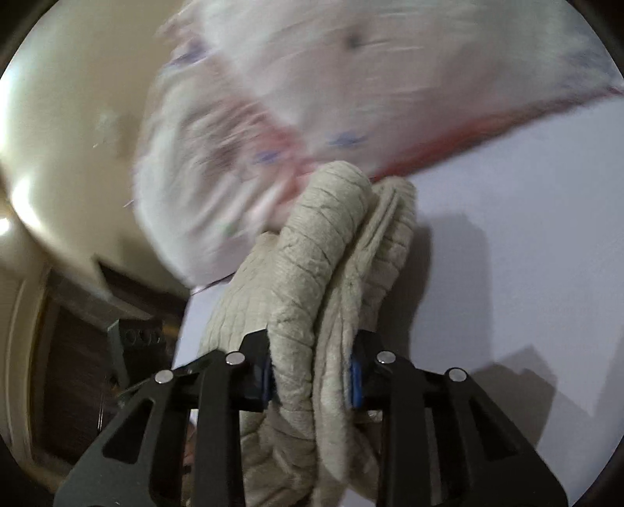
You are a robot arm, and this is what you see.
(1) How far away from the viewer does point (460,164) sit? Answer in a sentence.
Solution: Point (460,164) lies at roughly 15.8 centimeters from the camera.
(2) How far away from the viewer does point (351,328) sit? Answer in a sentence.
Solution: Point (351,328) lies at roughly 9.3 centimeters from the camera.
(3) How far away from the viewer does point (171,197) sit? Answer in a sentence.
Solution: Point (171,197) lies at roughly 34.5 centimeters from the camera.
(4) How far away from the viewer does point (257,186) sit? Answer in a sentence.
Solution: Point (257,186) lies at roughly 29.5 centimeters from the camera.
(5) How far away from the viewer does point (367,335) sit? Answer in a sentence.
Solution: Point (367,335) lies at roughly 9.5 centimeters from the camera.
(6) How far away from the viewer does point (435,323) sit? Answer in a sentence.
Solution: Point (435,323) lies at roughly 13.1 centimeters from the camera.
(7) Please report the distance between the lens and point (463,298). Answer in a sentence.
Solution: The distance between the lens and point (463,298) is 12.2 centimeters.
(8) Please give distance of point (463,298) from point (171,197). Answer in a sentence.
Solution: Measured in 3D, the distance from point (463,298) to point (171,197) is 41.2 centimeters.
